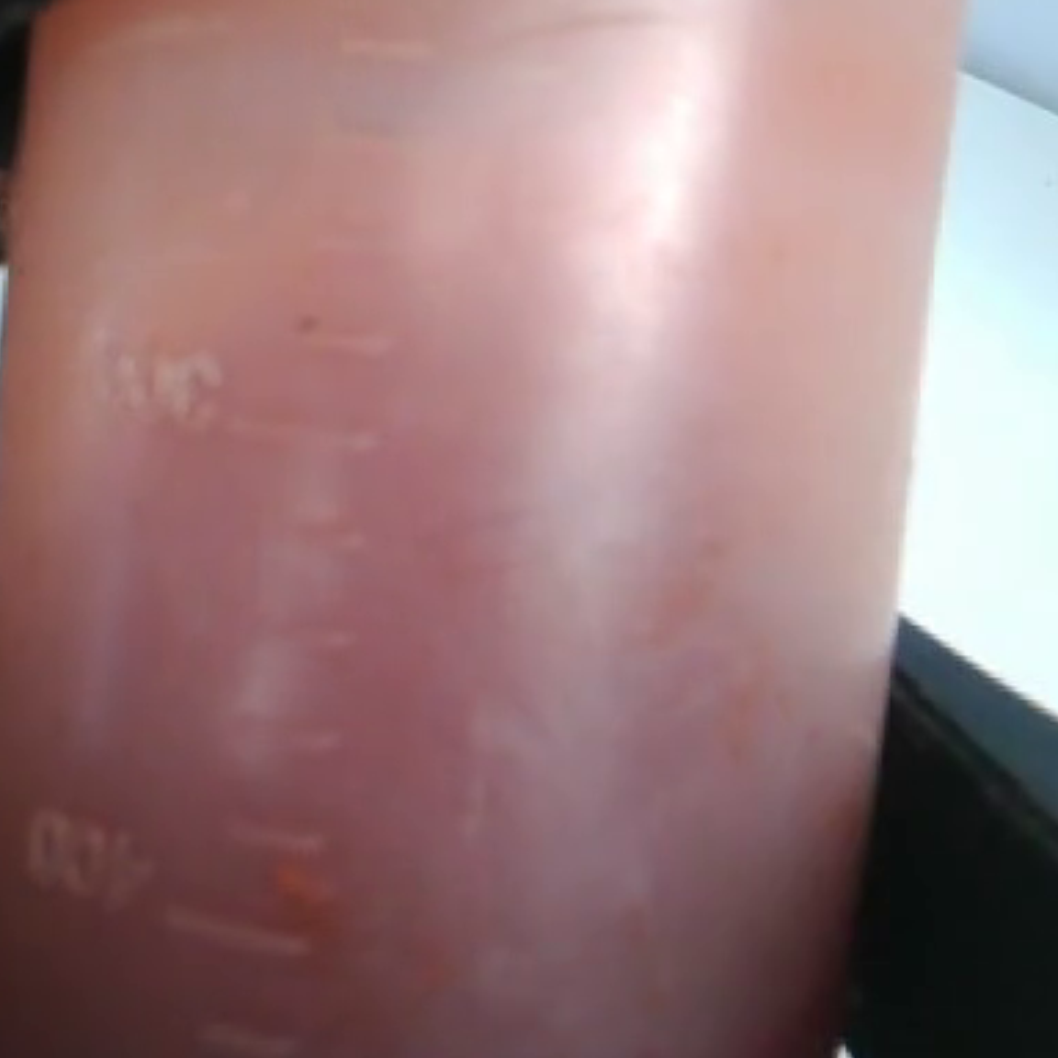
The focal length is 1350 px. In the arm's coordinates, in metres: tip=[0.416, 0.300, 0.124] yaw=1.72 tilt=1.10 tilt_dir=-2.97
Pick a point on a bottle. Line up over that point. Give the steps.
Bottle: at (420, 701)
Where the gripper would land: (377, 739)
Gap right in the image ≈ 0.003 m
Gap up in the image ≈ -0.022 m (measured in the arm's xy plane; from this camera angle, the point appears above the landing spot)
Image right, in the arm's axes = (cos(yaw), sin(yaw)) = (cos(1.72), sin(1.72)) = (-0.149, 0.989)
Image up, in the arm's axes = (-sin(yaw), cos(yaw)) = (-0.989, -0.149)
Move = gap right · image right + gap up · image up = 0.003 · (-0.149, 0.989) + (-0.022) · (-0.989, -0.149) = (0.021, 0.006) m
New position = tip + move = (0.416, 0.300) + (0.021, 0.006) = (0.437, 0.306) m
Distance to move = √(0.021² + 0.006²) = 0.022 m
Already lined up (within 0.02 m)? 0.022 ≥ 0.02, so no
